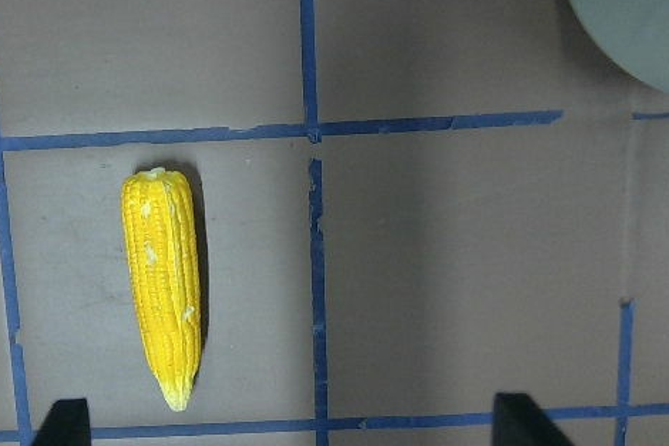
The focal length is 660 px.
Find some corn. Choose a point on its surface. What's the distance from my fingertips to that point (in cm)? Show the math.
Where the fingertips would meet: pixel (285, 411), depth ≈ 16.0 cm
Corn: pixel (160, 228), depth ≈ 45.7 cm
Ahead = object depth − fingertip depth = 45.7 − 16.0 = 29.7 cm
Right of the fingertips ≈ -6.5 cm
Down from the fingertips ≈ -1.9 cm
Distance = √(ahead² + right² + down²) = √(29.7² + (-6.5)² + (-1.9)²) = 30.5 cm
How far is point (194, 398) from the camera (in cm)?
53.0
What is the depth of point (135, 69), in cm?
48.6
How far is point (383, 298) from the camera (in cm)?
51.3
